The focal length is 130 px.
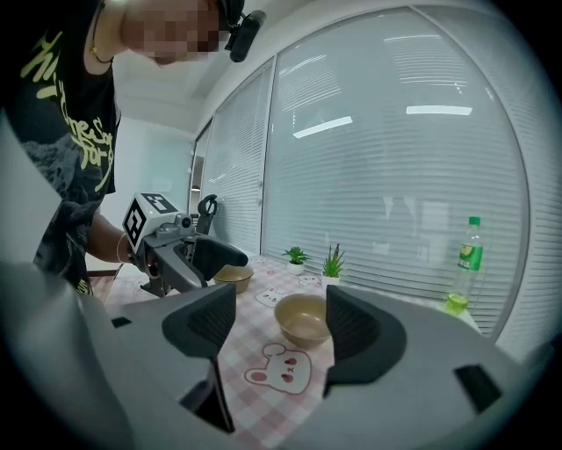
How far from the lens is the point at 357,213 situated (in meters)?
0.403

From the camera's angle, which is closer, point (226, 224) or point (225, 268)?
point (225, 268)

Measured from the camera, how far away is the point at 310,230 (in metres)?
0.524

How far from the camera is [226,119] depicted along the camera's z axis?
3.511 ft

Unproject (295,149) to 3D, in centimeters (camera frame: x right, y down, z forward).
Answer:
(6.9, -33.9, 56.5)

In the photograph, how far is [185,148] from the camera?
1813 mm

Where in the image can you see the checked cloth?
(282, 373)

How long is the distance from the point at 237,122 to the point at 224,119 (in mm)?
368

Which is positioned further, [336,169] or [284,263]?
[284,263]

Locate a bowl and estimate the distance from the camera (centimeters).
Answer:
(302,317), 23.7 centimeters

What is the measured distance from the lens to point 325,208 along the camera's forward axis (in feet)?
1.581

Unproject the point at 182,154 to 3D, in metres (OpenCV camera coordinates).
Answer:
(-1.662, -1.165, 1.786)

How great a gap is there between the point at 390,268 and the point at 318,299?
11.01 inches

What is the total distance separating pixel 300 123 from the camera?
53.8 centimetres

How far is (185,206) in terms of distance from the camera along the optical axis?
1928 mm

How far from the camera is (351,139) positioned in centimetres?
39.8

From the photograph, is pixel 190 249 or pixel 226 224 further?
pixel 226 224

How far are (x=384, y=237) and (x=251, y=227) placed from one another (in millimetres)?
639

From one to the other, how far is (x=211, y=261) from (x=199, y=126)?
2636 mm
